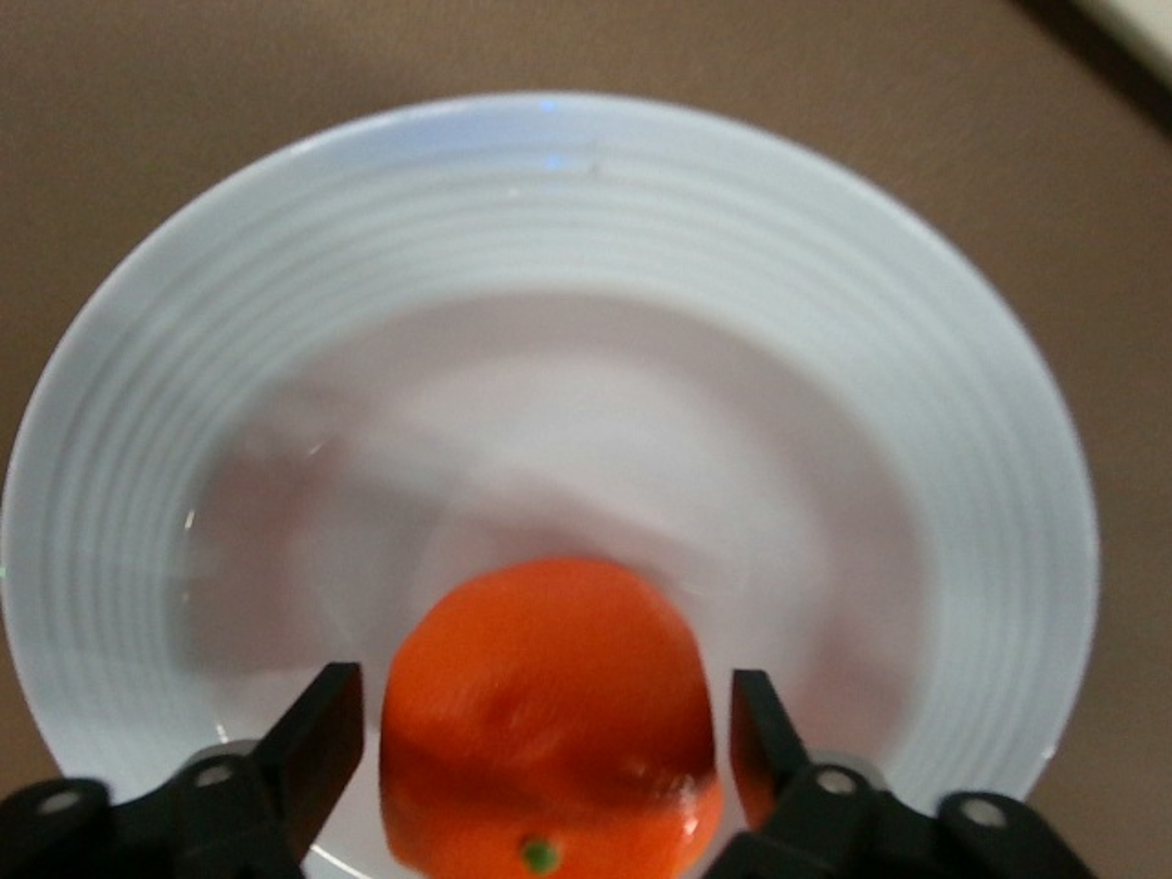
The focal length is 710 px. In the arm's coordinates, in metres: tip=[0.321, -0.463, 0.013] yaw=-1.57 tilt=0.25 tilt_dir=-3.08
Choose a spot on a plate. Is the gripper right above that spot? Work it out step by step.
Plate: at (462, 337)
Spot straight below the gripper: (549, 677)
Error right in the image ≈ -0.013 m
Error up in the image ≈ 0.088 m
Image right, in the arm's axes = (cos(yaw), sin(yaw)) = (cos(-1.57), sin(-1.57)) = (0.001, -1.000)
Image up, in the arm's axes = (-sin(yaw), cos(yaw)) = (1.000, 0.001)
Move = error right × image right + error up × image up = -0.013 × (0.001, -1.000) + 0.088 × (1.000, 0.001) = (0.088, 0.013) m
Goal = tip + move = (0.321, -0.463) + (0.088, 0.013) = (0.409, -0.450) m
Distance to move = √(0.088² + 0.013²) = 0.089 m
Lined up (within 0.02 m)? 0.089 ≥ 0.02, so no
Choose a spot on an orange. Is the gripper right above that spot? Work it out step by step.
Orange: at (546, 749)
Spot straight below the gripper: (549, 677)
Error right in the image ≈ 0.003 m
Error up in the image ≈ 0.028 m, after correcting for the viewing angle (in raw pixels, the point is below the landing spot)
Image right, in the arm's axes = (cos(yaw), sin(yaw)) = (cos(-1.57), sin(-1.57)) = (0.001, -1.000)
Image up, in the arm's axes = (-sin(yaw), cos(yaw)) = (1.000, 0.001)
Move = error right × image right + error up × image up = 0.003 × (0.001, -1.000) + 0.028 × (1.000, 0.001) = (0.028, -0.003) m
Goal = tip + move = (0.321, -0.463) + (0.028, -0.003) = (0.349, -0.466) m
Distance to move = √(0.028² + (-0.003)²) = 0.028 m
Lined up (within 0.02 m)? 0.028 ≥ 0.02, so no
